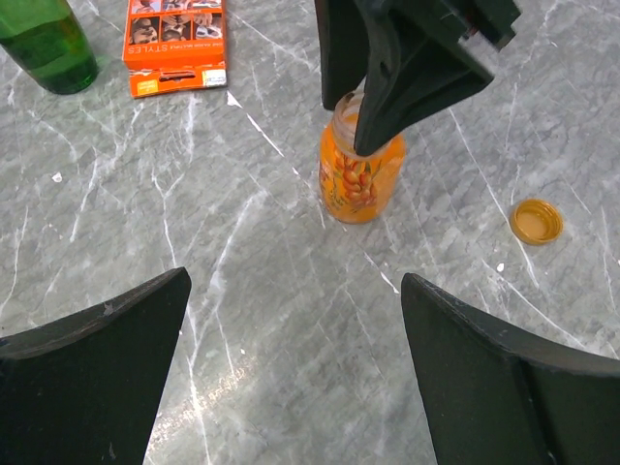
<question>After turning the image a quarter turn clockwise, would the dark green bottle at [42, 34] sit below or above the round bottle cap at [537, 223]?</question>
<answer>Above</answer>
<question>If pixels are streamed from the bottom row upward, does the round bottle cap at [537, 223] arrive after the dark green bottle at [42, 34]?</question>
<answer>No</answer>
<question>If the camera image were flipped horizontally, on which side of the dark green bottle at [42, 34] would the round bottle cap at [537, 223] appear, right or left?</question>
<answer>Left</answer>
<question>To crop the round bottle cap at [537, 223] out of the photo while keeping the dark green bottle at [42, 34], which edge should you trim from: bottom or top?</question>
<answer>Bottom</answer>
